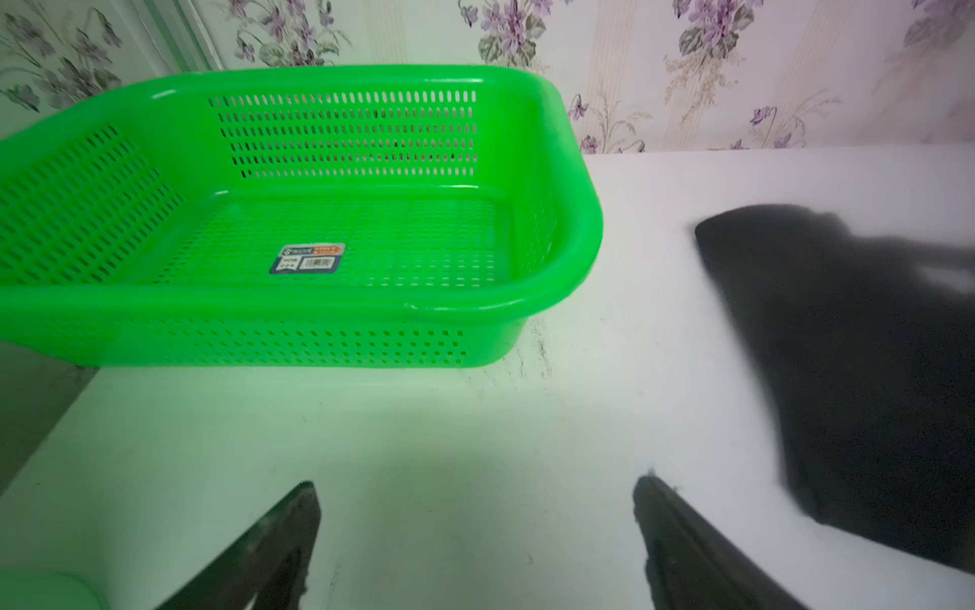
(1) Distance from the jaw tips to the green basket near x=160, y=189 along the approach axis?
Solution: 0.254 metres more.
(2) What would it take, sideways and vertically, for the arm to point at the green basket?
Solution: 0.289 metres left and 0.033 metres up, then it's aligned.
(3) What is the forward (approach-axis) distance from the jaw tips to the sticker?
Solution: 0.210 metres ahead.
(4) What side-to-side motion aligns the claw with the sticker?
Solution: Estimate: 0.151 metres left.
